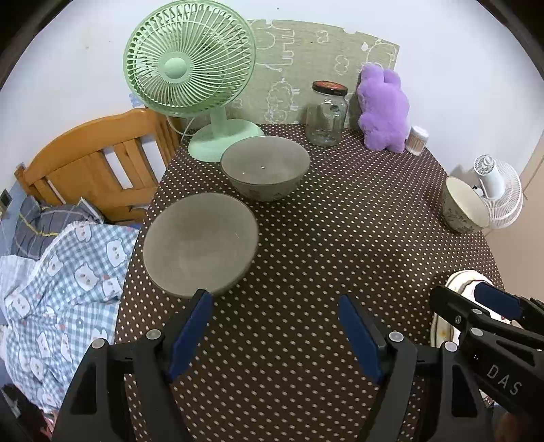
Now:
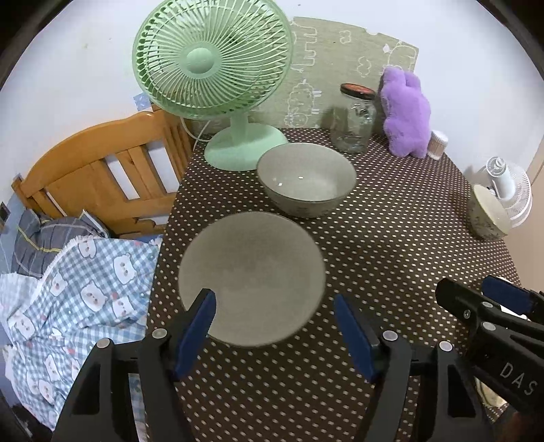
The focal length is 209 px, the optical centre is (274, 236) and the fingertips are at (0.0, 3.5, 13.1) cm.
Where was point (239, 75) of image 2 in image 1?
[209, 79]
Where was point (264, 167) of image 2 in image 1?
[228, 158]
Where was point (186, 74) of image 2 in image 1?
[165, 79]
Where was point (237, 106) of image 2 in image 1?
[211, 105]
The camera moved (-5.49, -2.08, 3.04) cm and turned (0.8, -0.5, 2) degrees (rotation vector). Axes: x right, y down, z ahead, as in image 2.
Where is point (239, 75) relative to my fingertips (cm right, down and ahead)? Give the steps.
Same point in image 1: (209, 79)
Lens distortion: too large to triangulate
Depth by eye: about 18.8 cm
Right of the camera: about -4.0 cm
Down from the camera: about -18.7 cm
From the fingertips = (right, down, depth) - fingertips = (-4.0, -18.7, 18.8) - (0.0, 3.5, 13.1) = (-4.0, -22.2, 5.7) cm
Would closing now pinch that exact spot? no
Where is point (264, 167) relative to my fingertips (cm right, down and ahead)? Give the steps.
Same point in image 1: (228, 158)
Lens distortion: too large to triangulate
Depth by eye: about 25.7 cm
Right of the camera: about -1.3 cm
Down from the camera: about -8.9 cm
From the fingertips = (right, down, depth) - fingertips = (-1.3, -8.9, 25.7) - (0.0, 3.5, 13.1) = (-1.3, -12.4, 12.6) cm
Would closing now pinch that exact spot? no
